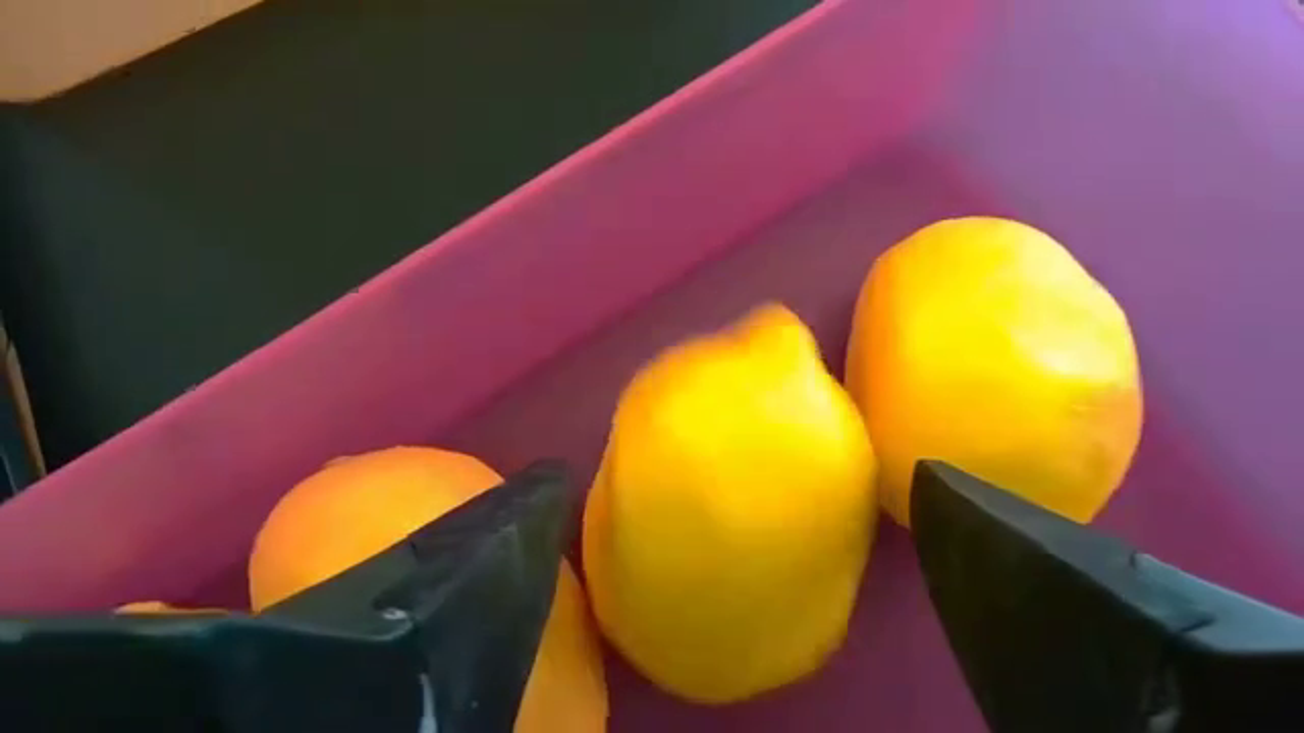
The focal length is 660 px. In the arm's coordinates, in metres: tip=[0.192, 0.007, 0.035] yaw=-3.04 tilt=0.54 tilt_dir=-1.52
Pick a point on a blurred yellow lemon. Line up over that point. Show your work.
Blurred yellow lemon: at (734, 520)
Where the gripper would land: (718, 488)
Error right in the picture ~ 0.001 m
Error up in the picture ~ -0.005 m
Picture right, in the arm's axes = (cos(yaw), sin(yaw)) = (cos(-3.04), sin(-3.04)) = (-0.995, -0.101)
Picture up, in the arm's axes = (-sin(yaw), cos(yaw)) = (0.101, -0.995)
Move = error right * picture right + error up * picture up = 0.001 * (-0.995, -0.101) + (-0.005) * (0.101, -0.995) = (-0.002, 0.005) m
Goal = tip + move = (0.192, 0.007) + (-0.002, 0.005) = (0.190, 0.012) m
Distance to move = sqrt((-0.002)**2 + 0.005**2) = 0.005 m
Lined up to begin with (within 0.02 m)? 0.005 < 0.02, so yes
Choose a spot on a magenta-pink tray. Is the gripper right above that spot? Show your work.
Magenta-pink tray: at (612, 265)
Where the gripper would land: (718, 488)
Error right in the picture ~ -0.019 m
Error up in the picture ~ 0.047 m
Picture right, in the arm's axes = (cos(yaw), sin(yaw)) = (cos(-3.04), sin(-3.04)) = (-0.995, -0.101)
Picture up, in the arm's axes = (-sin(yaw), cos(yaw)) = (0.101, -0.995)
Move = error right * picture right + error up * picture up = -0.019 * (-0.995, -0.101) + 0.047 * (0.101, -0.995) = (0.024, -0.045) m
Goal = tip + move = (0.192, 0.007) + (0.024, -0.045) = (0.216, -0.038) m
Distance to move = sqrt(0.024**2 + (-0.045)**2) = 0.051 m
Lined up (within 0.02 m)? 0.051 >= 0.02, so no
